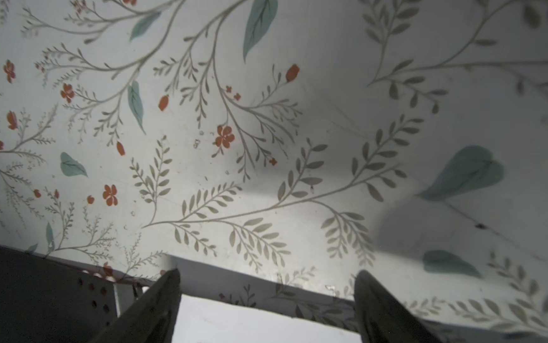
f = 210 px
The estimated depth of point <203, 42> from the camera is 11.9 cm.
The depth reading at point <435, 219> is 10.1 cm.
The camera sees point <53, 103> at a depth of 16.2 cm.
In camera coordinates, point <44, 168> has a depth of 17.8 cm.
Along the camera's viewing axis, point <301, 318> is 12.9 cm out.
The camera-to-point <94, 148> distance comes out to 15.7 cm.
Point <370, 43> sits 9.6 cm from the camera.
